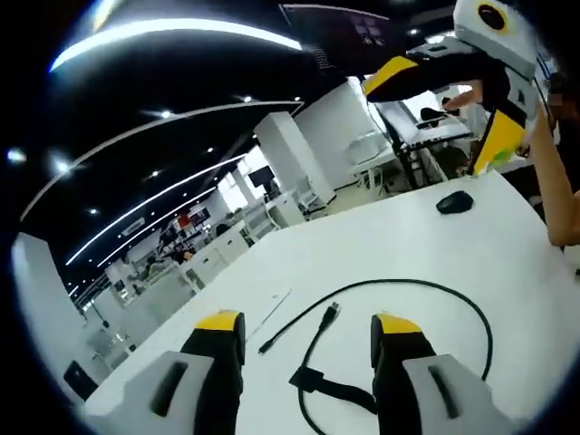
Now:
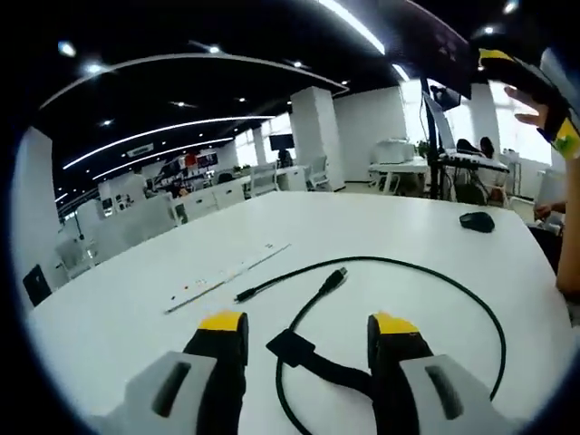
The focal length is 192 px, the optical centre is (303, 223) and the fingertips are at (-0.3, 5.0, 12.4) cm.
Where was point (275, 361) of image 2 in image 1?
[297, 391]
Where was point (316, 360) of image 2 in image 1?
[326, 384]
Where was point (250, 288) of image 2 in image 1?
[268, 340]
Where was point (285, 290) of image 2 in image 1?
[293, 335]
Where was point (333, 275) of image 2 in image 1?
[327, 312]
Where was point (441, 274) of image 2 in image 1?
[431, 282]
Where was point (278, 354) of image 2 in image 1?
[297, 385]
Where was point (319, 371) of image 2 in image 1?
[329, 391]
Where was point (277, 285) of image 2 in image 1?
[287, 332]
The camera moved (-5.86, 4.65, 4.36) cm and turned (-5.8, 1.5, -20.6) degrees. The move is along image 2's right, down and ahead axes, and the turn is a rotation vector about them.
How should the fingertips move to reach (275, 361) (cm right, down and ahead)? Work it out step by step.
In image 1: (297, 391)
Lens distortion: too large to triangulate
Depth by eye ≈ 15.6 cm
Right of the camera ≈ -2.8 cm
Down from the camera ≈ 13.9 cm
Offset = (right, down, depth) − fingertips = (-2.8, 13.9, 15.6) − (-0.3, 5.0, 12.4) = (-2.5, 8.9, 3.2) cm
If I closed now, would that point be between the fingertips? no
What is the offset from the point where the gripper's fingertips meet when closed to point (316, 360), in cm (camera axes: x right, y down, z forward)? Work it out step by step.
In image 1: (326, 384)
Lens distortion: too large to triangulate
Depth by eye ≈ 15.1 cm
Right of the camera ≈ 1.3 cm
Down from the camera ≈ 13.2 cm
Offset = (right, down, depth) − fingertips = (1.3, 13.2, 15.1) − (-0.3, 5.0, 12.4) = (1.6, 8.2, 2.7) cm
If I closed now, would that point be between the fingertips? no
